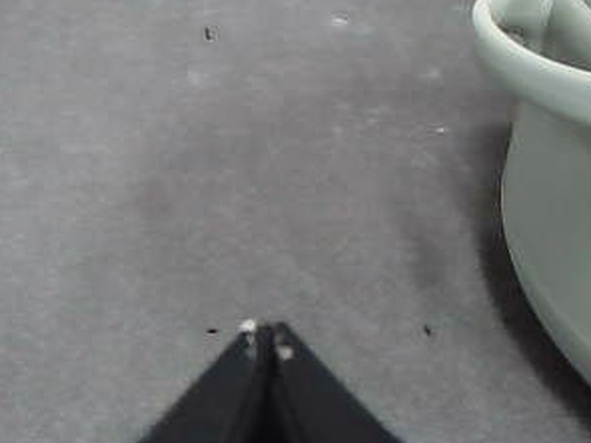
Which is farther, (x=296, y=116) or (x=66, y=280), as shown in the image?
(x=296, y=116)

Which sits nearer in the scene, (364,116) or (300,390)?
(300,390)

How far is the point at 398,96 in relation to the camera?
0.448 m

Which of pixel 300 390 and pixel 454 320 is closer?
pixel 300 390

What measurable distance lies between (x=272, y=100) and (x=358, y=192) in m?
0.087

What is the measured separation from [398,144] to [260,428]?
308 mm

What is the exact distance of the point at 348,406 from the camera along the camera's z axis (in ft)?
0.342

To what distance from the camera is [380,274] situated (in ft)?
1.104

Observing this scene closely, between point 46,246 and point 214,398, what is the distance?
0.255 m

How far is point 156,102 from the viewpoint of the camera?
0.438 m

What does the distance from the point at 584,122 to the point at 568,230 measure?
0.058 m

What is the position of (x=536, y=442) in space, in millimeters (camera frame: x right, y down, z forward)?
(71, 65, 276)

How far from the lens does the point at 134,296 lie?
1.063ft

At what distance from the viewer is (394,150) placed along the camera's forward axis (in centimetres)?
40.7

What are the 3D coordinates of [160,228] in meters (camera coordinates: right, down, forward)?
(-0.053, 0.003, 0.357)

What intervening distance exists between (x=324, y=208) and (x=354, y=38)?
0.540 ft

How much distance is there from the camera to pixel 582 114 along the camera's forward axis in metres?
0.203

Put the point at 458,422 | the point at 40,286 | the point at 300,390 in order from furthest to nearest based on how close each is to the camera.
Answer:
1. the point at 40,286
2. the point at 458,422
3. the point at 300,390

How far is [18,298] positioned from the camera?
1.056 ft

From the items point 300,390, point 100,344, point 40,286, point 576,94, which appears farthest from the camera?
point 40,286

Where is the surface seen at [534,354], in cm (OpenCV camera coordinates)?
(7.9, 4.4, 30.5)

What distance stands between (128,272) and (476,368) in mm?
128

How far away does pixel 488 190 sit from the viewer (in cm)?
38.2
